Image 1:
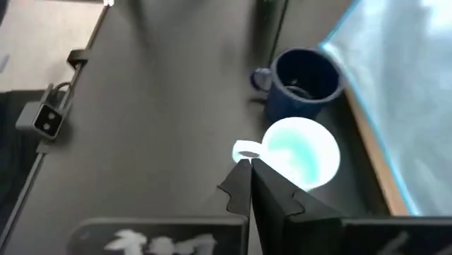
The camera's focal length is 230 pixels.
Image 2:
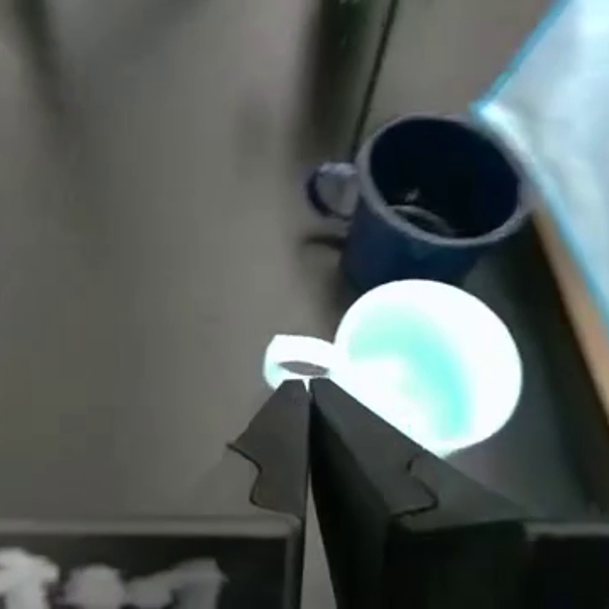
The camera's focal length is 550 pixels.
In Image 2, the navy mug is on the right.
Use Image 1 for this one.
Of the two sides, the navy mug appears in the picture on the right.
